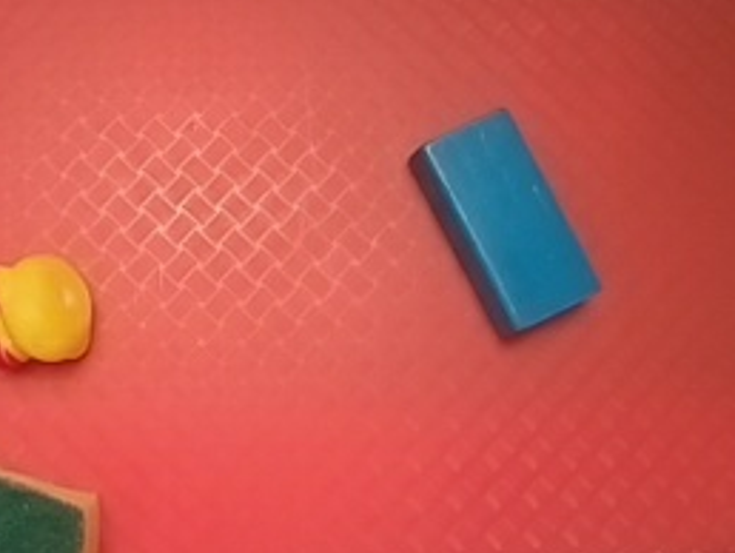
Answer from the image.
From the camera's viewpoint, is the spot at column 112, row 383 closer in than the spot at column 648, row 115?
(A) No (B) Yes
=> B
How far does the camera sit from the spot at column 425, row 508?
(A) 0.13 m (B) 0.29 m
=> B
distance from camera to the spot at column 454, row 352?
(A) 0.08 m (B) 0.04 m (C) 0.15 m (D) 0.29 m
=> D
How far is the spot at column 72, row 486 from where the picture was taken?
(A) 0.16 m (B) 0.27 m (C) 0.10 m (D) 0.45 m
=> B
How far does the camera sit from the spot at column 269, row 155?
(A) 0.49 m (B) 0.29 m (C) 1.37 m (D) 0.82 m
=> B
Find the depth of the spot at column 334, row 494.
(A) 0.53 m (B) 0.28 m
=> B
